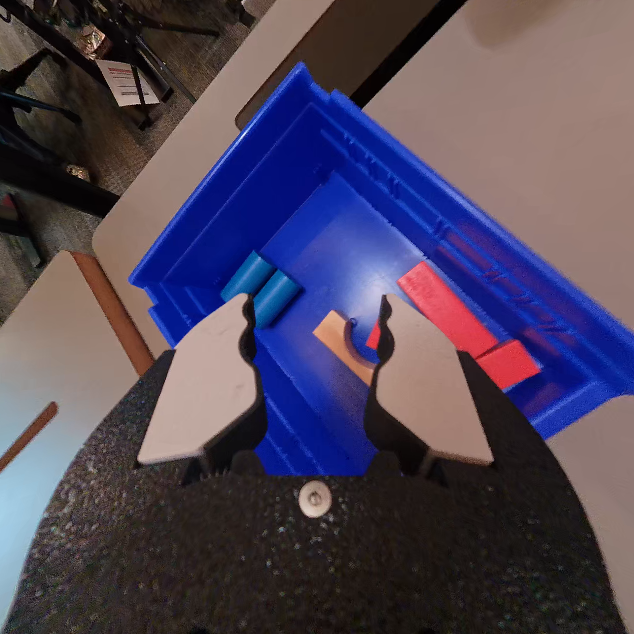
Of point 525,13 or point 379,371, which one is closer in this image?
point 379,371

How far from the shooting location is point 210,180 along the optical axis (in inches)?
7.98

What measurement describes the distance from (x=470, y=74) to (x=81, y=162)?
204.4 cm

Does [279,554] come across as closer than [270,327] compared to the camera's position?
Yes

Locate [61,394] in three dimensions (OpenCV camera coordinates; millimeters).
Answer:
(-358, 108, 372)

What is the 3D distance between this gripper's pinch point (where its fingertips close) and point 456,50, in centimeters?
28.7

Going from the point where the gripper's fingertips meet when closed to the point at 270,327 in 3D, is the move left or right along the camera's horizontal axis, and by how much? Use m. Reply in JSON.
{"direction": "left", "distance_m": 0.051}

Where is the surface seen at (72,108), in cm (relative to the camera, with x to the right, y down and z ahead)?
(-141.4, -120.7, 153.7)

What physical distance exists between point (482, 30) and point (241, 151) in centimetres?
24.8

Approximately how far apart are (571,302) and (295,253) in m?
0.223

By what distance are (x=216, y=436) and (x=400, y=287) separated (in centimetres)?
21.4

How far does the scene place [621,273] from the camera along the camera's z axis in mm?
204

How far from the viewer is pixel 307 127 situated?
217 mm

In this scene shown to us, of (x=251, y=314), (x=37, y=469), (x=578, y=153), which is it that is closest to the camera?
(x=251, y=314)

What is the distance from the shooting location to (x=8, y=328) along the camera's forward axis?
414mm

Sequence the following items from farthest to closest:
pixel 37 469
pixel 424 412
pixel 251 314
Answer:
pixel 37 469 > pixel 251 314 > pixel 424 412

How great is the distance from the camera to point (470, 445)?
0.203 ft

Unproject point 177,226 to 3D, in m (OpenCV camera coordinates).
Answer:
(-0.112, -0.073, 0.215)

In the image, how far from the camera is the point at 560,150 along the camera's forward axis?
0.717 ft

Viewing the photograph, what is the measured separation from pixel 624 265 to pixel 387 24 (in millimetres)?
308

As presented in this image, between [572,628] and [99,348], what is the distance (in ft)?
1.464

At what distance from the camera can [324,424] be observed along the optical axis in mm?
272

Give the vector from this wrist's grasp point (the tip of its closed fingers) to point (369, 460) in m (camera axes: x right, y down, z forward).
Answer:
(0.051, 0.150, 0.115)

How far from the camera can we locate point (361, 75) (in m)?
0.271

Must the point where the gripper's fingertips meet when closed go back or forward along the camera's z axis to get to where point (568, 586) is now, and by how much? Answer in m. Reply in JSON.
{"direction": "back", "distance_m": 0.101}

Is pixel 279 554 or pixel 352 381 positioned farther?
pixel 352 381

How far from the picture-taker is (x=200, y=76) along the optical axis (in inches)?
49.40
